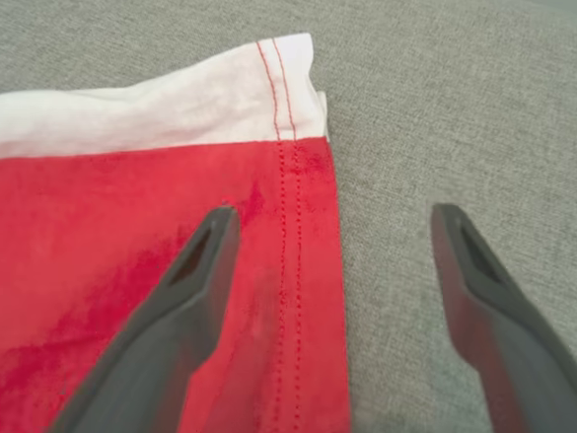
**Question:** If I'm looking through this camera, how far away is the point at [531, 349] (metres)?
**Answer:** The depth is 0.073 m.

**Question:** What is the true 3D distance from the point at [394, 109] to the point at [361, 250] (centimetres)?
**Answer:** Estimated: 5.6 cm.

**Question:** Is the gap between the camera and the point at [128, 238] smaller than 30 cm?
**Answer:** yes

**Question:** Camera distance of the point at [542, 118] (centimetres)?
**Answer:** The point at [542, 118] sits about 16.8 cm away.

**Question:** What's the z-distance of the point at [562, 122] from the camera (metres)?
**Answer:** About 0.167 m.

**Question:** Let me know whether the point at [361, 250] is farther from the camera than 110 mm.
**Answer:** yes

